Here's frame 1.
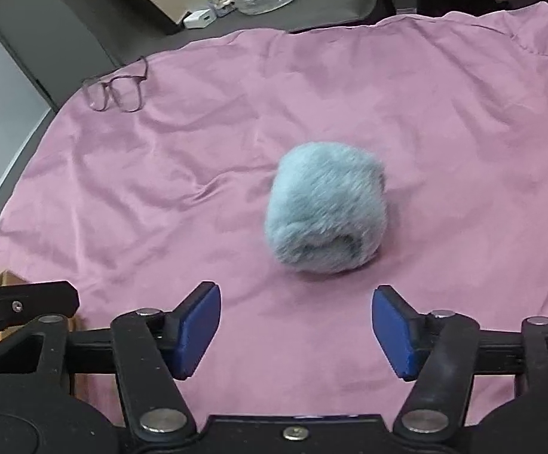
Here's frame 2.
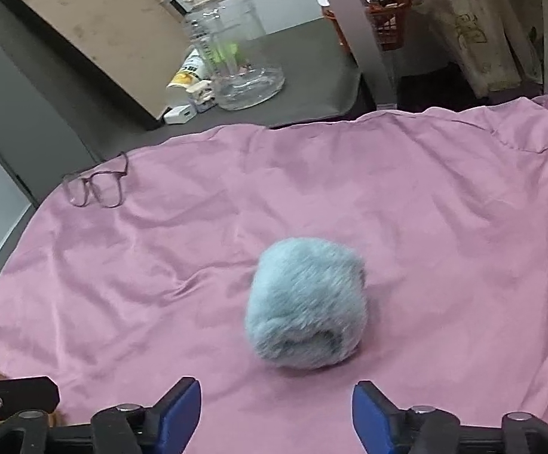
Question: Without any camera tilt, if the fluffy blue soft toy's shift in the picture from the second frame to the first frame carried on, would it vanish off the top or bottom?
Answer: top

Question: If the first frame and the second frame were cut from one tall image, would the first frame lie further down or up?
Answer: down

